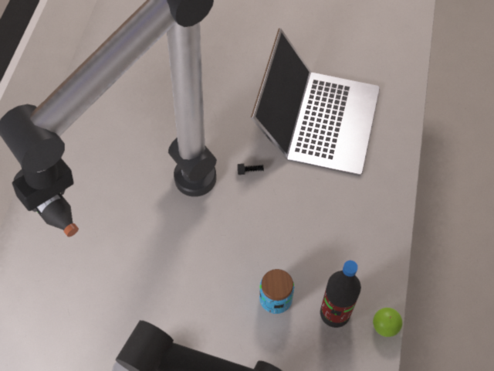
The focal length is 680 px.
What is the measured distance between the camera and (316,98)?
6.518ft

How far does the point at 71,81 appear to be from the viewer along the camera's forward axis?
4.108 feet

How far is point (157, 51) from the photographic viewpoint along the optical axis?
209.3 centimetres

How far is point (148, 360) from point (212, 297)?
0.649 m

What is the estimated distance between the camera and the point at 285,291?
1601 mm

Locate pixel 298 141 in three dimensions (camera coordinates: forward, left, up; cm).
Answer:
(191.6, -14.6, 12.6)

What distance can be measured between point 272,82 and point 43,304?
834mm

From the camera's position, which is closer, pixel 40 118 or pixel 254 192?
pixel 40 118

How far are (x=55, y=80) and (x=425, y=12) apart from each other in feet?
3.854

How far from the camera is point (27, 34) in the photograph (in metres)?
1.784

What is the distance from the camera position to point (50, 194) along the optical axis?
1.430m

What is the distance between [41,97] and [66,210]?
21.94 inches

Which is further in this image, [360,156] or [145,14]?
[360,156]

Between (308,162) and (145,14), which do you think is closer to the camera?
(145,14)

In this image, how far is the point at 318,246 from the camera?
1770 mm

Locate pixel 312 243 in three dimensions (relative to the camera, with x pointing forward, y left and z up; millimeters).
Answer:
(1776, -174, -151)

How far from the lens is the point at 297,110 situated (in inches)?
76.78
